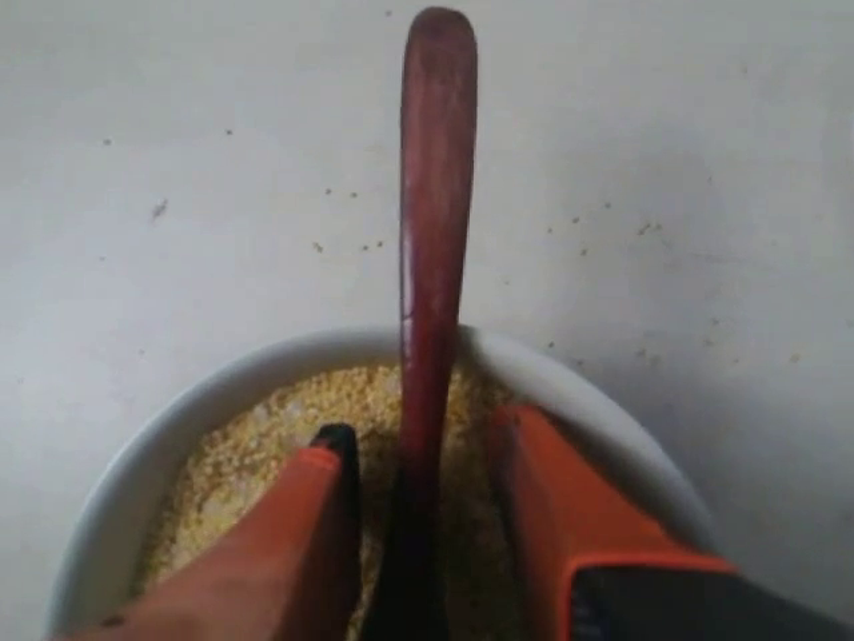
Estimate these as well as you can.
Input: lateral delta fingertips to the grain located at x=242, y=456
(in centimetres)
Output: left: 3.8 cm
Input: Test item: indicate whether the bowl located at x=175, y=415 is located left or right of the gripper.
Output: left
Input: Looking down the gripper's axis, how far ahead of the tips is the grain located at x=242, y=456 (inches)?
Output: 0.4 in
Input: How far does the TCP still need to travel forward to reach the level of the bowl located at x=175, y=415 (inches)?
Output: 0.4 in
